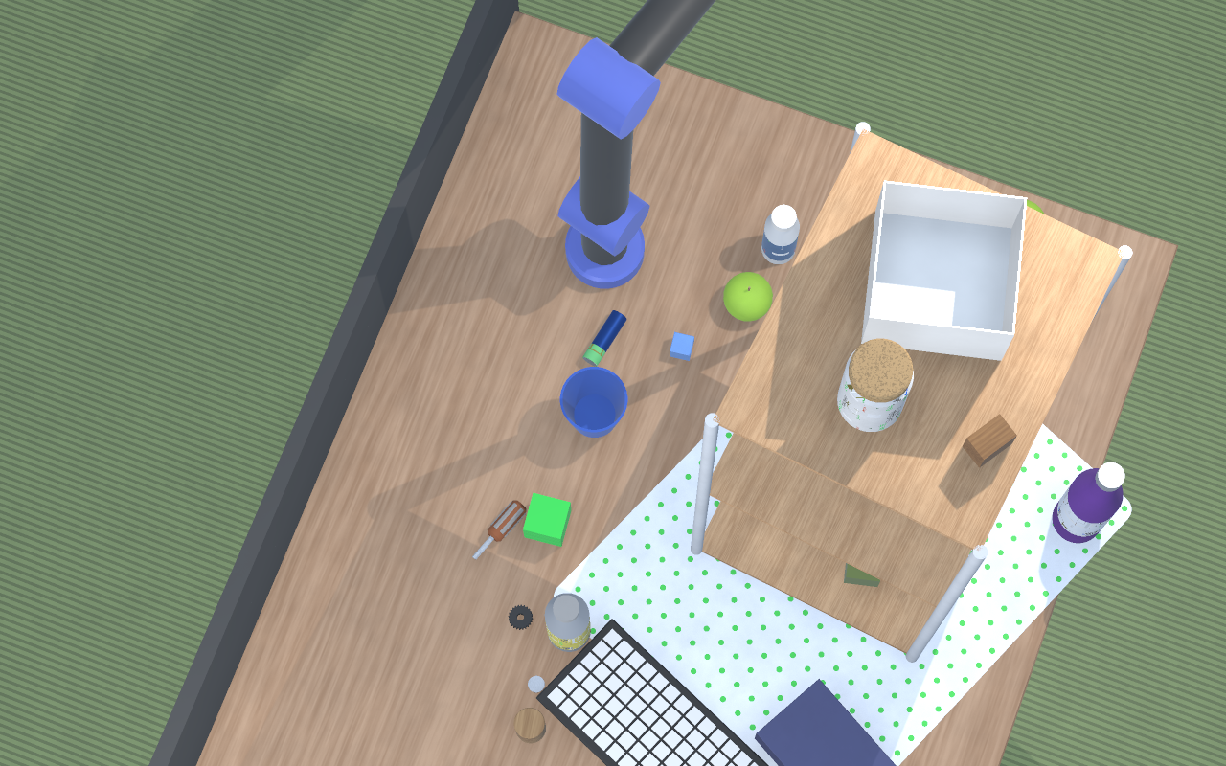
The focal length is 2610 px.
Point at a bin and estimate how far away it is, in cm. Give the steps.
Pixel: (944, 270)
Edge pixels: (935, 351), (954, 189)
Size in pixels = √((954 - 935)² + (351 - 189)²) = 163 px
Actual size ≈ 15.7 cm
Depth = focal length × actual size / size in pixels = 2610 × 15.7 / 163 = 251.4 cm
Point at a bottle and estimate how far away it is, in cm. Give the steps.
Pixel: (1089, 503)
Edge pixels: (1069, 485), (1111, 516)
Size in pixels = √((1111 - 1069)² + (516 - 485)²) = 52 px
Actual size ≈ 5.8 cm
Depth = focal length × actual size / size in pixels = 2610 × 5.8 / 52 = 291.1 cm
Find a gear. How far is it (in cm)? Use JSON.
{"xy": [522, 622], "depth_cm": 309.2}
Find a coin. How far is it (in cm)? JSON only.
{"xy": [535, 684], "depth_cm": 308.0}
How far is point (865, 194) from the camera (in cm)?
257.6
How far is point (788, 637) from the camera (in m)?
3.094
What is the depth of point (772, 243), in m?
3.146
